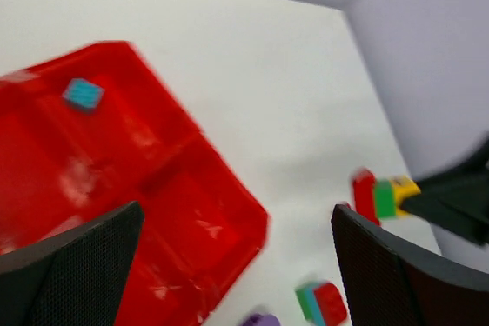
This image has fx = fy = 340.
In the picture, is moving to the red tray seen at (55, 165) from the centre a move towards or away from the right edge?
away from

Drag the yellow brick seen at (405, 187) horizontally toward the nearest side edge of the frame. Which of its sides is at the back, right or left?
left

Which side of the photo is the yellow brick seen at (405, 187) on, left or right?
right

